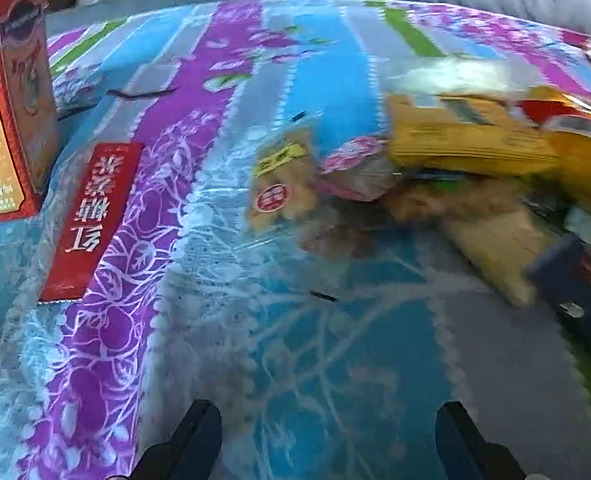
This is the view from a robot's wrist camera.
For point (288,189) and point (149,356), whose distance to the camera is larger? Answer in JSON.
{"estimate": "point (288,189)"}

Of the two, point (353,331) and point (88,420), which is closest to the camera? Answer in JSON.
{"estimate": "point (88,420)"}

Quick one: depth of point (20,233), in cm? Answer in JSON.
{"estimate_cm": 19.0}

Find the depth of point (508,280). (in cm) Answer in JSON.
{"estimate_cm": 15.8}

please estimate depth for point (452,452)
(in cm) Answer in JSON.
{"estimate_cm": 8.5}

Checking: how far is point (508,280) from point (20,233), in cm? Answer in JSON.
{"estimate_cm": 25.9}

